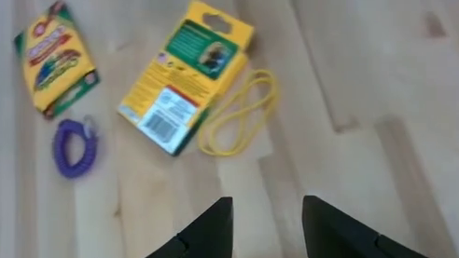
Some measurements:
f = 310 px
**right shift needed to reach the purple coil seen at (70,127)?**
No.

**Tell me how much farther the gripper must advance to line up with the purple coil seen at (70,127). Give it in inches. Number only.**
6.4

